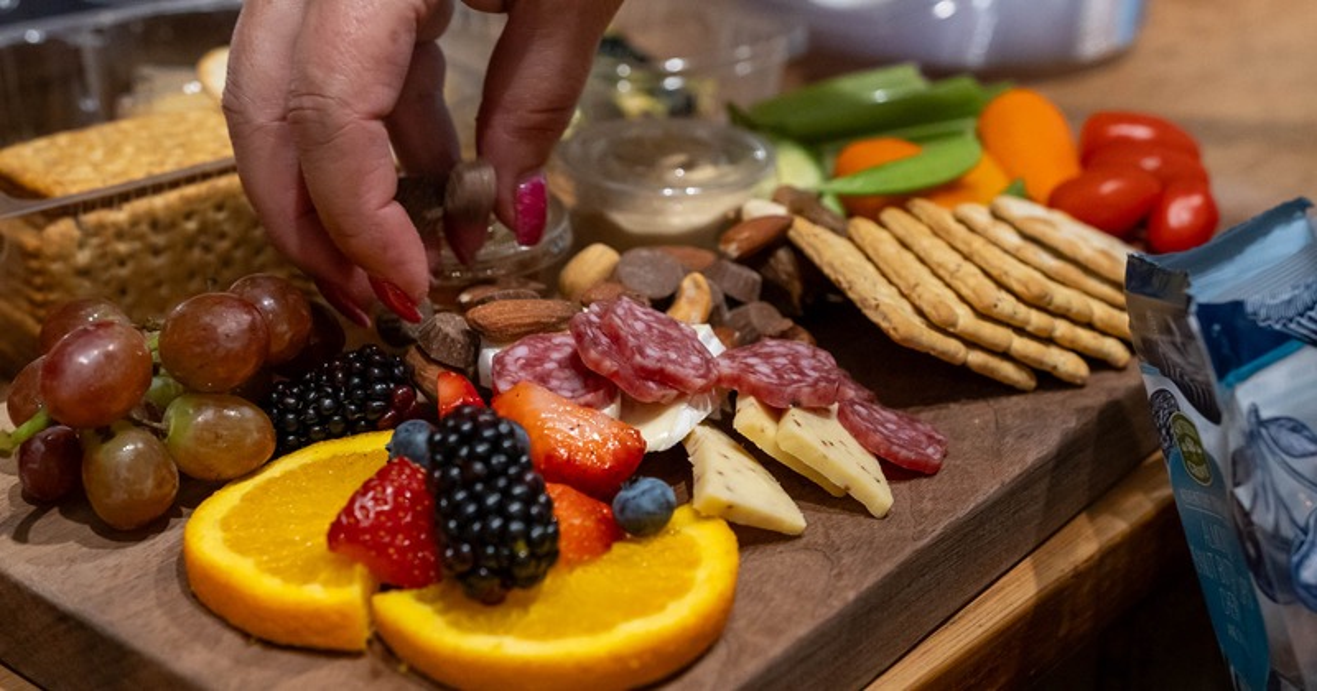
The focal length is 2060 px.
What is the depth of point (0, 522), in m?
0.404
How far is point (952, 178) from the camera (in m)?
0.532
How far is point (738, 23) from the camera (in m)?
0.654
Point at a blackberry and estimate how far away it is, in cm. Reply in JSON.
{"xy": [489, 504], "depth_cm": 35.7}
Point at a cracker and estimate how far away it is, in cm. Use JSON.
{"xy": [896, 305], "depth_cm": 45.9}
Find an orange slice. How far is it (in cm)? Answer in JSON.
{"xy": [287, 548], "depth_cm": 38.0}
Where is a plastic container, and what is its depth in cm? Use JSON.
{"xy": [659, 180], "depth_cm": 52.2}
